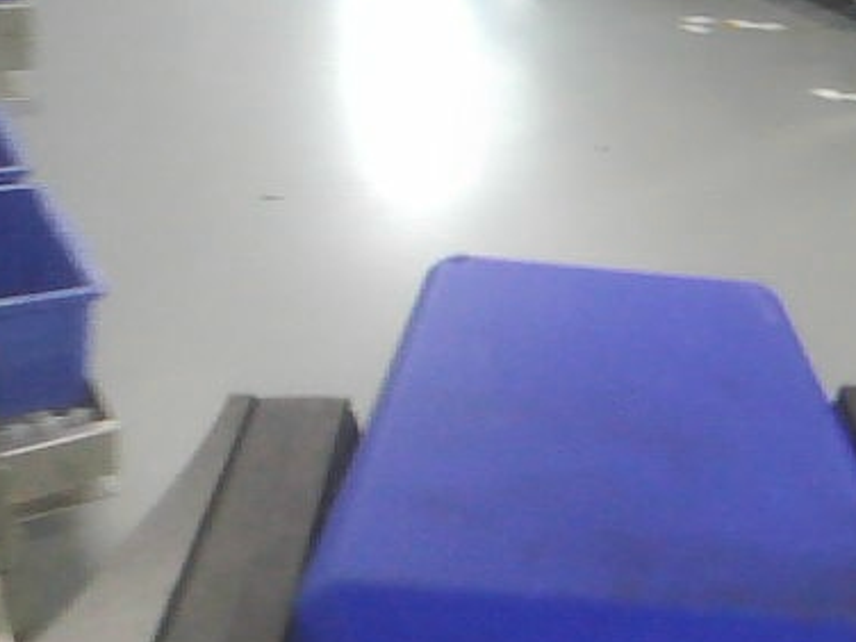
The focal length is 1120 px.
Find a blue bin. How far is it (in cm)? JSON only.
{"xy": [30, 324], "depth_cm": 134.2}
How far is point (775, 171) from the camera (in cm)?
245.3
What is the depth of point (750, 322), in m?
0.115
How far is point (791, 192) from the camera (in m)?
2.366
